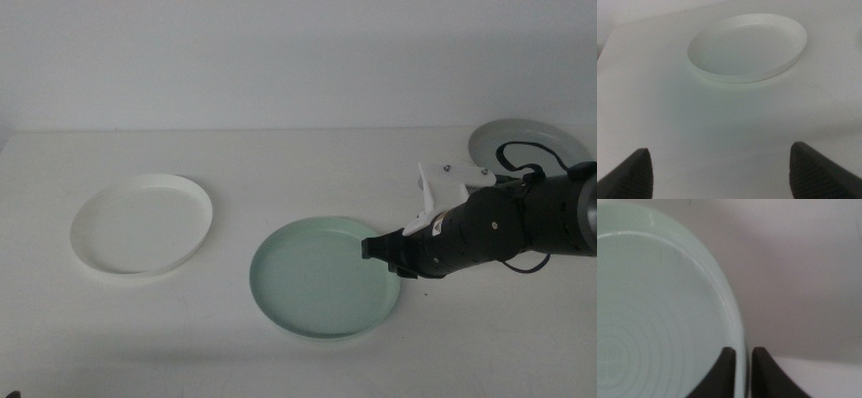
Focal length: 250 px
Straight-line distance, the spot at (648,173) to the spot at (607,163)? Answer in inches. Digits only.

7.8

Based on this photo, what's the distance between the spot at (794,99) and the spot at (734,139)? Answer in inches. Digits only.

3.7

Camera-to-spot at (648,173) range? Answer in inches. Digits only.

4.3

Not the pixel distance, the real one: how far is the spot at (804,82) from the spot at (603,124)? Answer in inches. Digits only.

10.7

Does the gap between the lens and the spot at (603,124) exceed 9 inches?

Yep

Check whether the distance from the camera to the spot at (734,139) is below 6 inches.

Nope

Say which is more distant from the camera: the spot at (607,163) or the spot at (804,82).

spot at (804,82)

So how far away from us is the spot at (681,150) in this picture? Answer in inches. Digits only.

10.9

